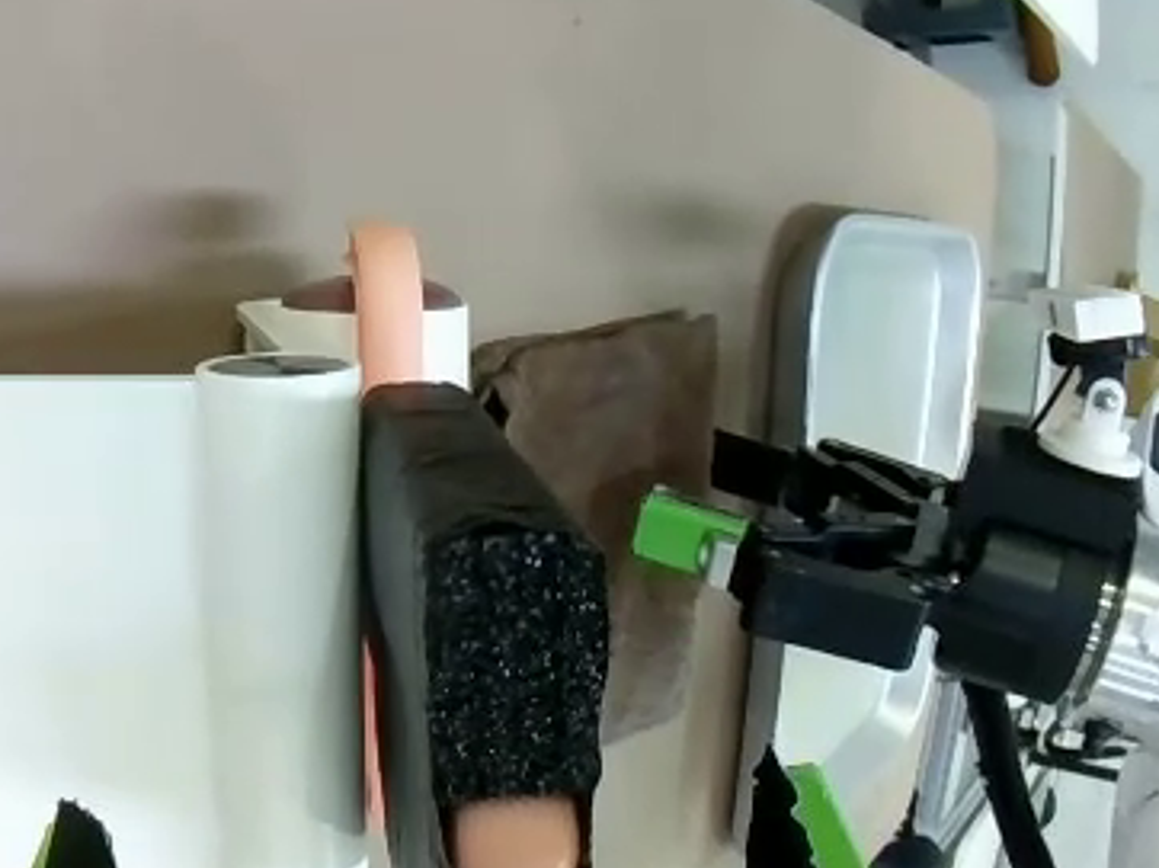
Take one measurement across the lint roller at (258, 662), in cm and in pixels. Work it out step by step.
Real size: about 2.5 cm
Edge pixels: (205, 664), (355, 661)
Size in pixels = sqrt((355 - 205)^2 + (664 - 661)^2) = 150 px
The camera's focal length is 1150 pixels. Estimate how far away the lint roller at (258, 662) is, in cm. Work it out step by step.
Distance = focal length * real size / size in pixels = 1150 * 2.5 / 150 = 19.2 cm
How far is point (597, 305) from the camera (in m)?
0.396
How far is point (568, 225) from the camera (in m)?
0.373
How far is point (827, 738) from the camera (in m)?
0.698
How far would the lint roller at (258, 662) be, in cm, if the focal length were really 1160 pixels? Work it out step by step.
Distance = focal length * real size / size in pixels = 1160 * 2.5 / 150 = 19.3 cm
